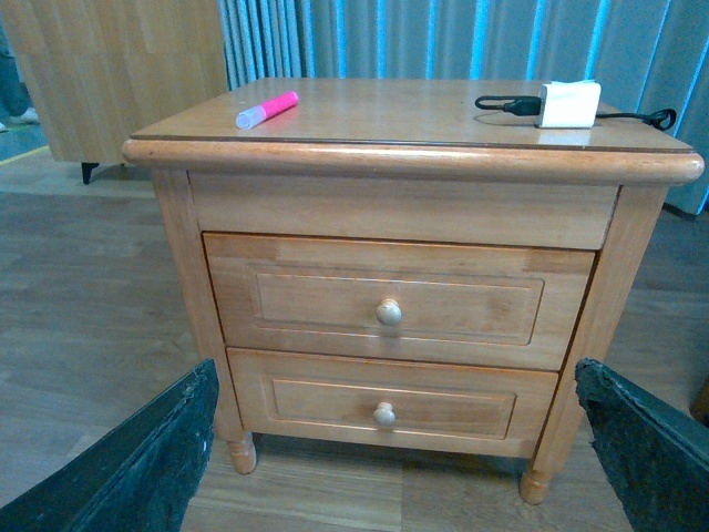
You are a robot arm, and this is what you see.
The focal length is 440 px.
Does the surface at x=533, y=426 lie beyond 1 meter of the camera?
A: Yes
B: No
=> B
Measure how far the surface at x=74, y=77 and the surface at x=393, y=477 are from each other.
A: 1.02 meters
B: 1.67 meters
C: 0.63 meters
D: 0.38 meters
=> B
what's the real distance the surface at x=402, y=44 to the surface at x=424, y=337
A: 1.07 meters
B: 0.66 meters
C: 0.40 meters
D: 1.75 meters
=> A
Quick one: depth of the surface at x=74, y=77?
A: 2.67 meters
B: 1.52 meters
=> B
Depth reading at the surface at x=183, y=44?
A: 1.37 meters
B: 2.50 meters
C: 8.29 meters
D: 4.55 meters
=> A
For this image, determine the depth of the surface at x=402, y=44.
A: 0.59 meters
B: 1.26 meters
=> B
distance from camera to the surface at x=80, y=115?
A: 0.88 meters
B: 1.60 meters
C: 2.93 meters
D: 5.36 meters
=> B
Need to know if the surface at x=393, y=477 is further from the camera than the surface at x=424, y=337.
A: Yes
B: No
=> A
